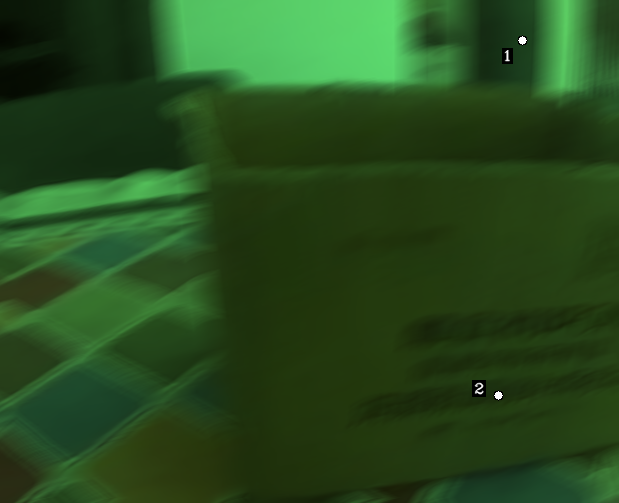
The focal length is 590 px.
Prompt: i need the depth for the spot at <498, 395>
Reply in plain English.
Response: The distance between the lens and the spot at <498, 395> is 23.3 centimeters.

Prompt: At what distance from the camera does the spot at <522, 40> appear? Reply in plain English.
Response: The spot at <522, 40> is at a depth of 312.4 centimeters.

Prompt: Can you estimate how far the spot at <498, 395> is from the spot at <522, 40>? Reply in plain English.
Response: Going straight from the spot at <522, 40> to the spot at <498, 395> covers 337.8 centimeters.

